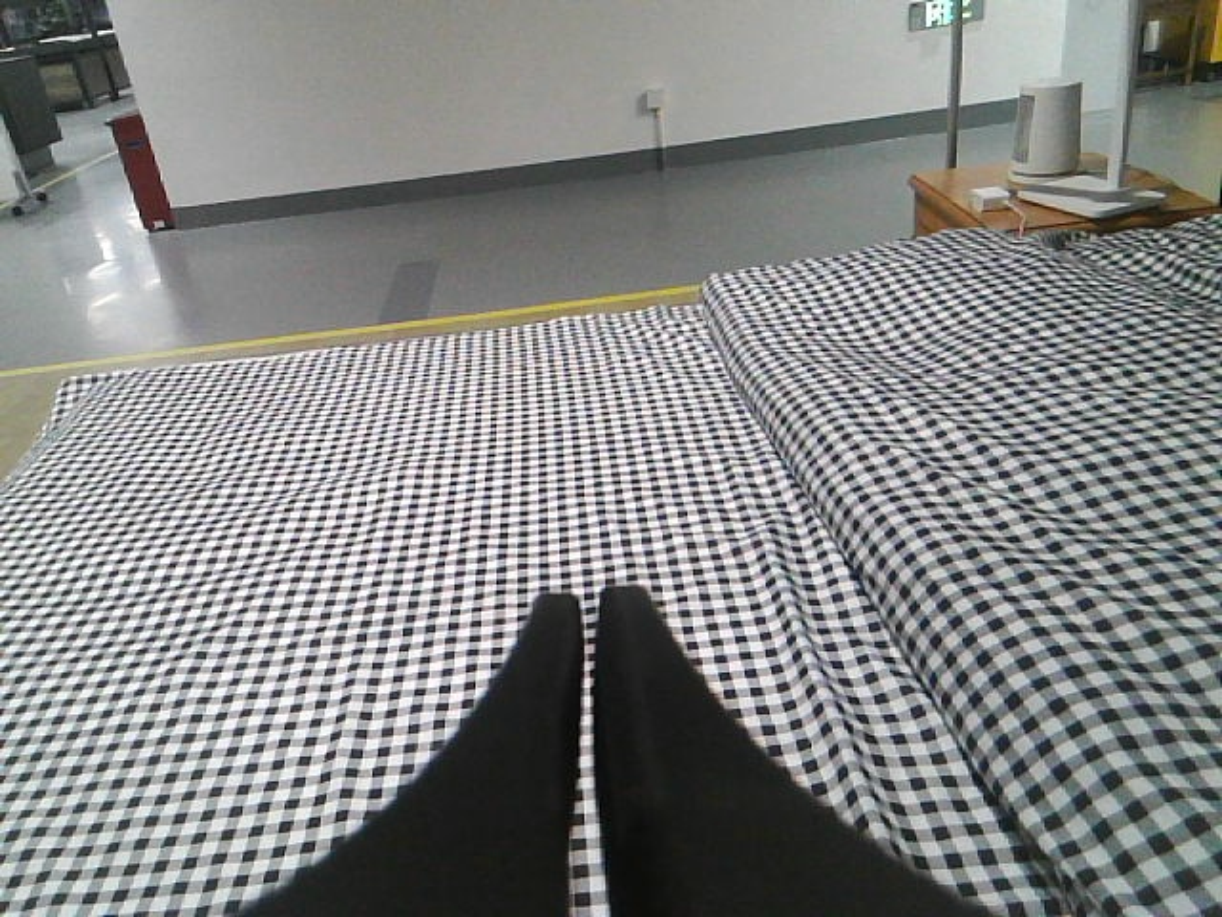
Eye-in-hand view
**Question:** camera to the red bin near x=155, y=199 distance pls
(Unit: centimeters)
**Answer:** 443.7

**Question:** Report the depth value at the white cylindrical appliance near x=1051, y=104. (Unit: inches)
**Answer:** 70.2

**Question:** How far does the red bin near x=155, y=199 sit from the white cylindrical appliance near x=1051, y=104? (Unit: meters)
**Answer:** 3.930

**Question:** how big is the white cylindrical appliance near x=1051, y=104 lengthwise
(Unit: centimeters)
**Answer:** 17.4

